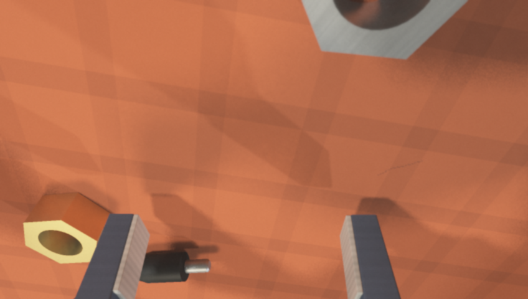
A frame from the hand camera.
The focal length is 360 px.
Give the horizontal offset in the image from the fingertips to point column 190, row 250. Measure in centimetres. 2.5 centimetres left, roughly.
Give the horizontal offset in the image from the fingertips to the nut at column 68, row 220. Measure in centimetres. 6.3 centimetres left, roughly.
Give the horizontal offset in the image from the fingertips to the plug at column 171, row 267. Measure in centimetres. 3.1 centimetres left, roughly.
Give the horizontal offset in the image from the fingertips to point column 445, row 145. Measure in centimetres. 6.4 centimetres right, roughly.
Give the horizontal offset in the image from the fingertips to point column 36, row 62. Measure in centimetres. 5.8 centimetres left, roughly.
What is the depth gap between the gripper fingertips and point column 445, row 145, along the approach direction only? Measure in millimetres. It's 15 millimetres.
